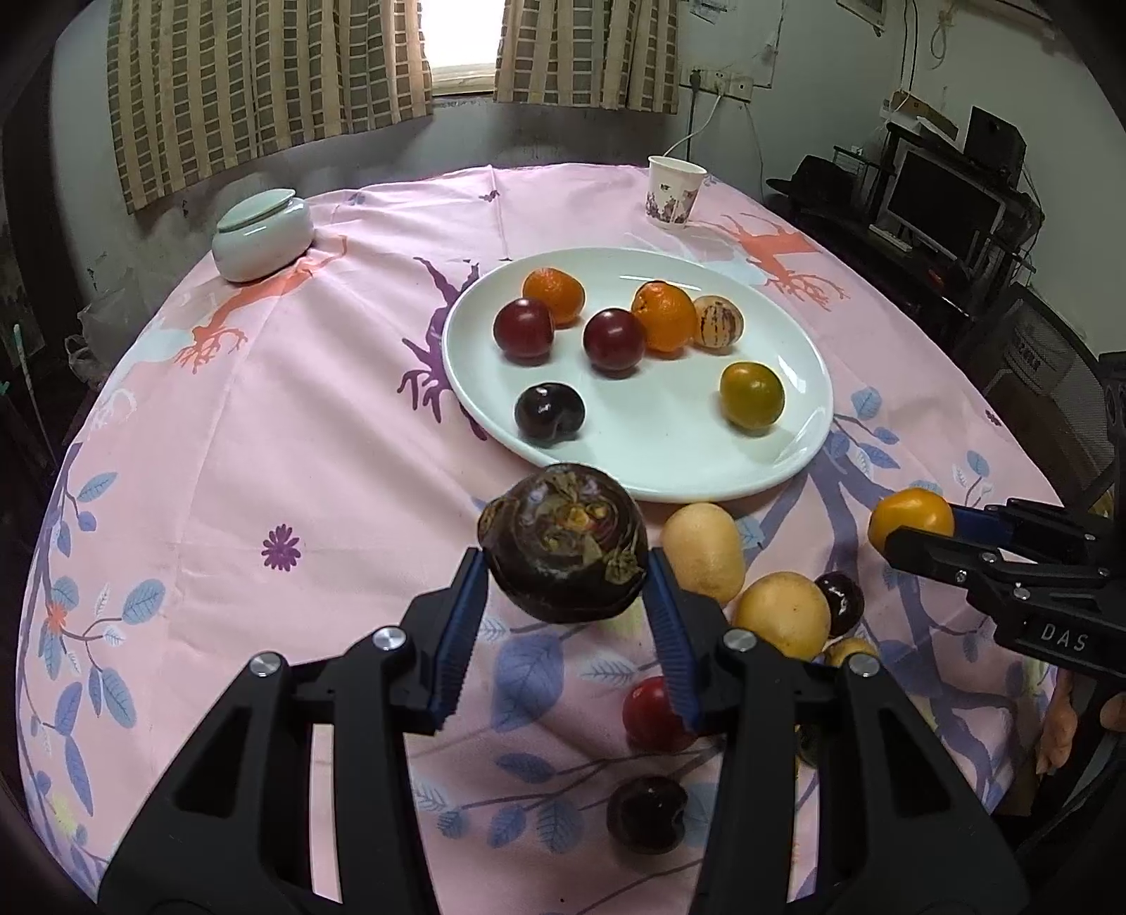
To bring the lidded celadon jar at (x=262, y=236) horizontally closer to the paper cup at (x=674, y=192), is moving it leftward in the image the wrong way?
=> Yes
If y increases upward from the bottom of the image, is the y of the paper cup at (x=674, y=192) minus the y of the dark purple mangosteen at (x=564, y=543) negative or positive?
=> Positive
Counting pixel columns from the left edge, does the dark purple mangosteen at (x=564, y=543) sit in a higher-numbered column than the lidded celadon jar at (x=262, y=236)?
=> Yes
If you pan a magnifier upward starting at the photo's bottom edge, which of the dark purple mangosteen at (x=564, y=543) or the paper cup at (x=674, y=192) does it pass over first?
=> The dark purple mangosteen
